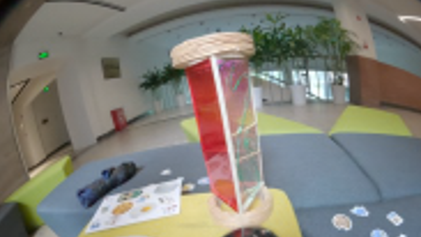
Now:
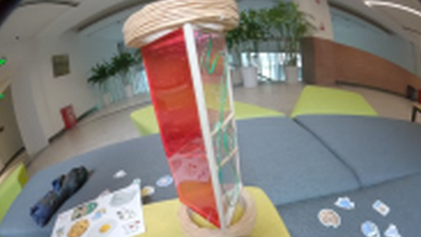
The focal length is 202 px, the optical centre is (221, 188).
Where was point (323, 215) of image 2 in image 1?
[336, 219]
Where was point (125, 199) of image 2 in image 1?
[167, 189]
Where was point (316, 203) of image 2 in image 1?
[334, 209]
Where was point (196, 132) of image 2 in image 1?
[222, 132]
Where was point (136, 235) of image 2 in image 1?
[171, 216]
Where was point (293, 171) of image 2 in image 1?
[318, 181]
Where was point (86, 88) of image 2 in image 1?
[137, 93]
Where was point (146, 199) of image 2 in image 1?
[185, 192]
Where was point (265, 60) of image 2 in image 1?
[314, 79]
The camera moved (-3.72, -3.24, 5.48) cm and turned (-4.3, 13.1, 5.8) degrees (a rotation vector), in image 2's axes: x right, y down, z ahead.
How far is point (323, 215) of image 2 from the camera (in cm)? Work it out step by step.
Match in image 1: (336, 219)
Lens distortion: too large to triangulate
Estimated depth ≈ 31.6 cm
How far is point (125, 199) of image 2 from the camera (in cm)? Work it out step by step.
Match in image 1: (167, 189)
Lens distortion: too large to triangulate
Estimated depth ≈ 34.3 cm
